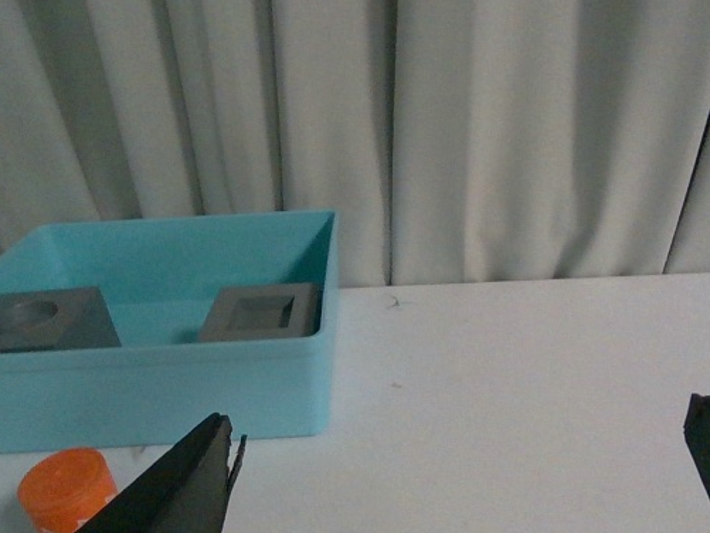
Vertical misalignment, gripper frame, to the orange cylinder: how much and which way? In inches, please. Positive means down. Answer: 7.2
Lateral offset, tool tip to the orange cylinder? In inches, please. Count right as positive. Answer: -7.5
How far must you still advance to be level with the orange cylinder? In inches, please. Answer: 5.6
